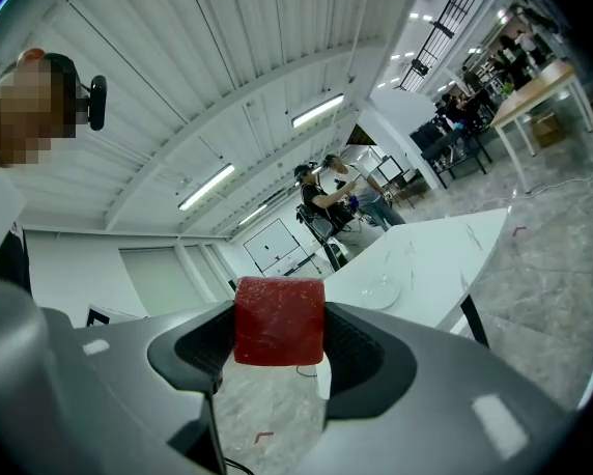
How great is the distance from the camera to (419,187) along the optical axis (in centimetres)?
343.7

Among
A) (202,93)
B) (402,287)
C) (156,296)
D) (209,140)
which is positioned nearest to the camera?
(402,287)

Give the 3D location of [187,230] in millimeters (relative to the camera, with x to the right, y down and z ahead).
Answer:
(-2790, -146, 3459)

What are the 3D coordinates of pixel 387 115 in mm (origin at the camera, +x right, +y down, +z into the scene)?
(2232, -2841, 2881)

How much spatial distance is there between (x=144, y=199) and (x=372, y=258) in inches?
121.58

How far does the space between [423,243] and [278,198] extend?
14.739 feet

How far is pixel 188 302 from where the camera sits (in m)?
2.927

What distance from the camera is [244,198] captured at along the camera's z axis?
4438mm

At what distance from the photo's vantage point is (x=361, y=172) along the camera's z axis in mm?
1930

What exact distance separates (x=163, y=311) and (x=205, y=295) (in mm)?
1250

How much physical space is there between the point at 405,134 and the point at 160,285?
631.6cm

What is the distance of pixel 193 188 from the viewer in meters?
2.558

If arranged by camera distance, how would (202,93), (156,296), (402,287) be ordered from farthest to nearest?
(156,296)
(202,93)
(402,287)

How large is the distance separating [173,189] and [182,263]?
2104 mm

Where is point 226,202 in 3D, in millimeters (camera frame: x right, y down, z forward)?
(-1889, -936, 3918)

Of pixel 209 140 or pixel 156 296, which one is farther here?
pixel 156 296

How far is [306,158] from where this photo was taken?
4.742 metres

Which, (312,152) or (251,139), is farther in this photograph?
(312,152)

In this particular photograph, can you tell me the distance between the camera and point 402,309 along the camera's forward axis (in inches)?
14.32

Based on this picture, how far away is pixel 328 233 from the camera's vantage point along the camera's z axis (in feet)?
4.490

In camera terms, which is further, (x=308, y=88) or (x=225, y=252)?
(x=225, y=252)

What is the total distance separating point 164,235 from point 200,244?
159.6 cm

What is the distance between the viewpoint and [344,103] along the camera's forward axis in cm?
307.8
